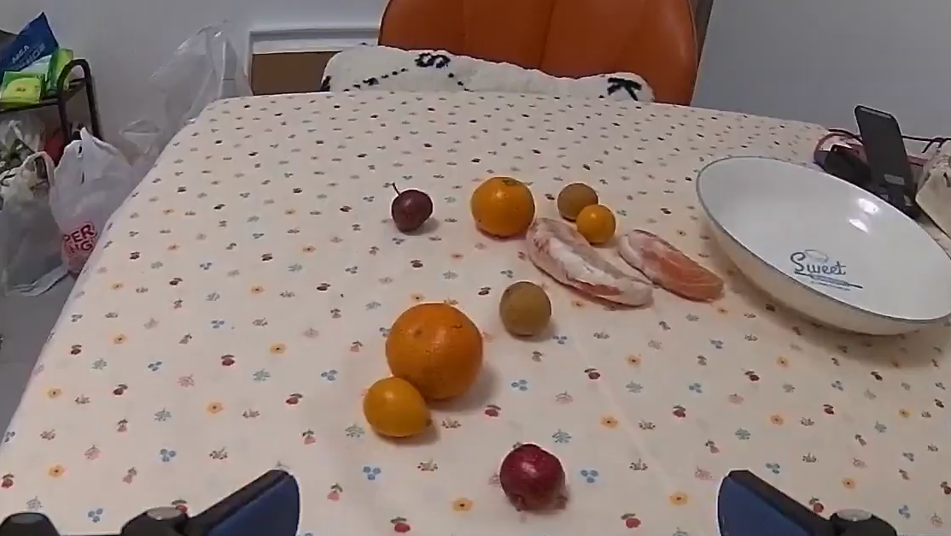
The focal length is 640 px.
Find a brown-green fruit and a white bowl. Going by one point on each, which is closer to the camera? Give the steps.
Brown-green fruit: at (525, 307), depth ≈ 31.8 cm
White bowl: at (828, 250), depth ≈ 43.8 cm
Compare the depths: 31.8 < 43.8
Closer: brown-green fruit
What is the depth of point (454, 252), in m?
0.382
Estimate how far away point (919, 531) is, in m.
0.249
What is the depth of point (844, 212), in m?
0.461
